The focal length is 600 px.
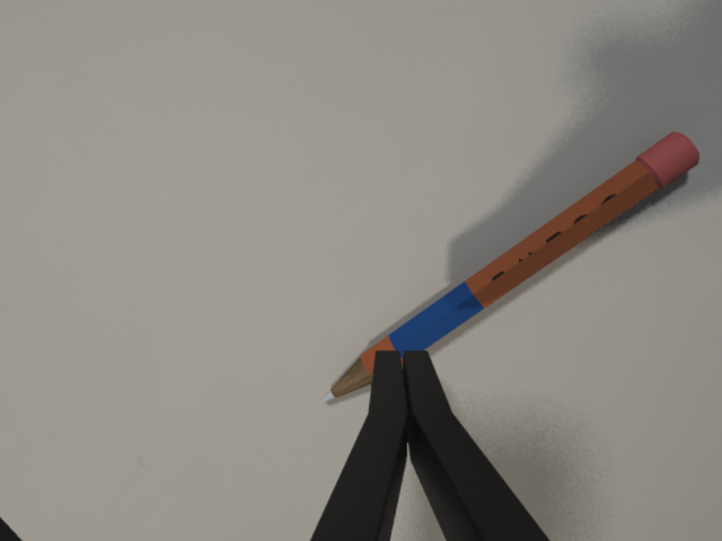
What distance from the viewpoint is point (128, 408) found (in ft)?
0.574

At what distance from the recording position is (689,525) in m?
0.198

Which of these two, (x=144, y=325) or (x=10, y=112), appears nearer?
(x=10, y=112)

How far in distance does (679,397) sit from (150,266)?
15.7cm

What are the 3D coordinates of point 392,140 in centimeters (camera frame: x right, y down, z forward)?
(0.8, -3.2, 14.7)

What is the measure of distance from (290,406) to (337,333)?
0.028 m

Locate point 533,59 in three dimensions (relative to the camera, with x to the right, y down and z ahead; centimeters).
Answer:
(4.0, -5.0, 14.1)

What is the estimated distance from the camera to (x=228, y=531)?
0.194m

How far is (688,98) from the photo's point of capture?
0.145 metres

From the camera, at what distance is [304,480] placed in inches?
7.35

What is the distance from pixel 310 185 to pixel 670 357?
114mm

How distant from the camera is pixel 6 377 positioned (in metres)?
0.170

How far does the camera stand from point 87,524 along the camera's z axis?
0.191 metres

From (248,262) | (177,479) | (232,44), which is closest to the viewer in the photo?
(232,44)

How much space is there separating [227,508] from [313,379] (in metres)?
0.056

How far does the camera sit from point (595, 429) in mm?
182

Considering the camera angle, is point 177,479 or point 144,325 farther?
point 177,479

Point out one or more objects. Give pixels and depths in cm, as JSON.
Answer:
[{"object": "pencil", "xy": [531, 254], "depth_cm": 14.9}]
